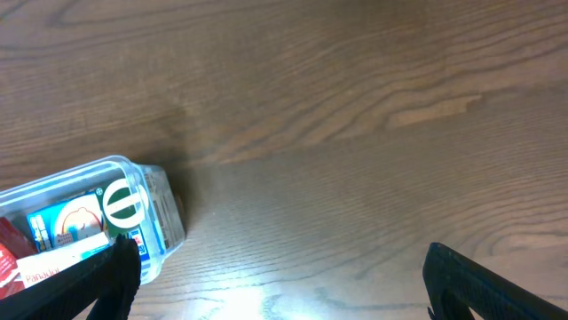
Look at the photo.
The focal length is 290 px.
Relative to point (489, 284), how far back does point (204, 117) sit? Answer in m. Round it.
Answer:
0.32
